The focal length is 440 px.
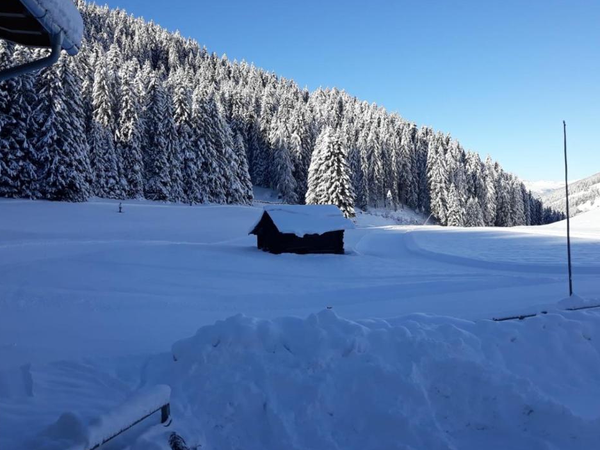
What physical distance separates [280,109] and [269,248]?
45.1 metres

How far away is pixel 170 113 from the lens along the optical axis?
1818 inches

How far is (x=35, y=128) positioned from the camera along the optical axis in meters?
32.7

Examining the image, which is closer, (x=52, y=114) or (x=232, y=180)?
(x=52, y=114)

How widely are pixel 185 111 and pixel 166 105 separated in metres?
2.19

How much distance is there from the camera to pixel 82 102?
136 feet

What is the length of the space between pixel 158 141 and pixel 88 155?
676 centimetres

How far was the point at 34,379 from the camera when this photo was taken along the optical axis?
21.0 ft

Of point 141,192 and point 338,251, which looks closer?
point 338,251

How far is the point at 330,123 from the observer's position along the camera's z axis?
246ft

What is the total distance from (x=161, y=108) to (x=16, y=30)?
45902 millimetres

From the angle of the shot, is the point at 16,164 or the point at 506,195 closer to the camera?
the point at 16,164

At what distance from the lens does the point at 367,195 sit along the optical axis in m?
70.3

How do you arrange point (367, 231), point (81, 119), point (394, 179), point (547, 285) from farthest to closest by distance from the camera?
point (394, 179), point (367, 231), point (81, 119), point (547, 285)

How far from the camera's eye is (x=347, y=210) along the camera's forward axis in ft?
152

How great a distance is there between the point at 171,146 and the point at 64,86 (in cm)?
1188

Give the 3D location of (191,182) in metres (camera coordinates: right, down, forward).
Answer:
(-11.37, -4.57, 46.65)

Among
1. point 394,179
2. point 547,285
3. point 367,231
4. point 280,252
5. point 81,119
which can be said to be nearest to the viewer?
point 547,285

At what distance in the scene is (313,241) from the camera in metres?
29.6

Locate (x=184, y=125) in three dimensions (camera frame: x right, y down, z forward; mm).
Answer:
(-12156, -10564, 46488)

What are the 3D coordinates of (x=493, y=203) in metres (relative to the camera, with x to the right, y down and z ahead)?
(33.35, -3.85, 75.88)

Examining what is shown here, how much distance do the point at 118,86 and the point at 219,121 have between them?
1207cm

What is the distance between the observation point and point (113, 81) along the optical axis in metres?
49.3
